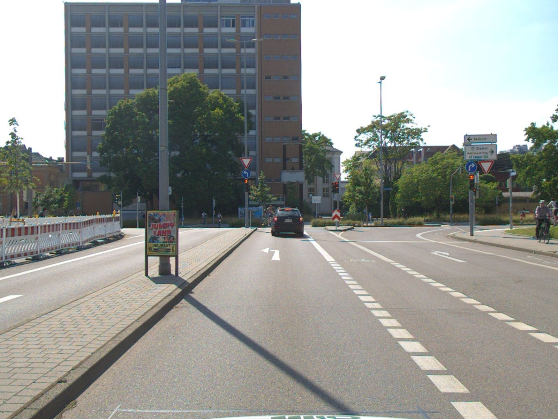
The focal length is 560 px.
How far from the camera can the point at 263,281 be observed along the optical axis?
11634 mm

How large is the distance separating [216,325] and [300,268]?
7.09m

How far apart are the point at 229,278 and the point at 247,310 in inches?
148

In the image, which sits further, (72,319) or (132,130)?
(132,130)

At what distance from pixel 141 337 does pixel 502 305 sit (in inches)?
232

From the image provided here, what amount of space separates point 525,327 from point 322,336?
9.32ft

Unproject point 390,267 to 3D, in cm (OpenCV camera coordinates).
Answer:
(291, 145, 1470)

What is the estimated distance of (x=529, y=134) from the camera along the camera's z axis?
7061 centimetres

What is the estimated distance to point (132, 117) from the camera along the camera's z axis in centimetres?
7481

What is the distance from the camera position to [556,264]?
16036mm

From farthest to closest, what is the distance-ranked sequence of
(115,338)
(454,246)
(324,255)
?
(454,246) > (324,255) > (115,338)

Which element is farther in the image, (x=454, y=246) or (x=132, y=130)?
(x=132, y=130)

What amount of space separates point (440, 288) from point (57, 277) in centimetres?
822

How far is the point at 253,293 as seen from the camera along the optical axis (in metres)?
9.91

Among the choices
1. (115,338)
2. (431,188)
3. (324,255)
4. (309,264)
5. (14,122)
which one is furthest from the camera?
(431,188)

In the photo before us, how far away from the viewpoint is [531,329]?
730 cm

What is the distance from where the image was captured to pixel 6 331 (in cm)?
625

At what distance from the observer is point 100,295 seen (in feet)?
28.5

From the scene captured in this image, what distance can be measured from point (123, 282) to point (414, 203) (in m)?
71.6

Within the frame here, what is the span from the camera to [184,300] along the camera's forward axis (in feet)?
29.8

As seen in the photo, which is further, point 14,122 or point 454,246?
point 14,122

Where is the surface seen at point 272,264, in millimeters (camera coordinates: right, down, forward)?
(-172, 1401, 15097)

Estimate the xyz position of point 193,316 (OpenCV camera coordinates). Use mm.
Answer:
(-1204, 1433, 7938)
